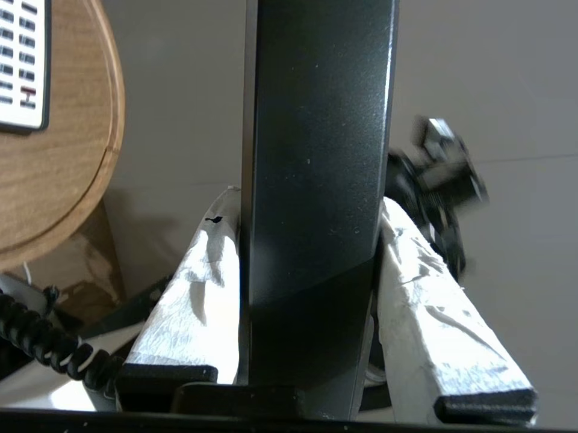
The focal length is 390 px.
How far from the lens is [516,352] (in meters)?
0.88

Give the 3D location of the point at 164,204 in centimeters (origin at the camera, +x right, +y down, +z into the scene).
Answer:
(-35.0, -3.5, 108.7)

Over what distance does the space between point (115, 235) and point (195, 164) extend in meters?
0.39

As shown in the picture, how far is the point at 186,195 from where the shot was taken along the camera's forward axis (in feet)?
3.45

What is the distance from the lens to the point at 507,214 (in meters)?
0.82

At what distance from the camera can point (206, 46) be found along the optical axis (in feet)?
3.03

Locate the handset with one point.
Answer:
(321, 151)

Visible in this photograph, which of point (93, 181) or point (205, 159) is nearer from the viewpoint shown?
point (93, 181)

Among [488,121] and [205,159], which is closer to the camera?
[488,121]

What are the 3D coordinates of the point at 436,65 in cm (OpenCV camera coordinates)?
(29.2, -30.0, 78.8)

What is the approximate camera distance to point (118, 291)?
4.321 ft

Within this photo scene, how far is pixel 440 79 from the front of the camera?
792 mm

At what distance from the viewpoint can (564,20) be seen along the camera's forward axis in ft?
2.32

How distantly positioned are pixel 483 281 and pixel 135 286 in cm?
98.3

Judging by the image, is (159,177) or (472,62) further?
(159,177)

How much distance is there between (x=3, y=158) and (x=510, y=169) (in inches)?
33.17

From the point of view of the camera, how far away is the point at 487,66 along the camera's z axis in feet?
2.50
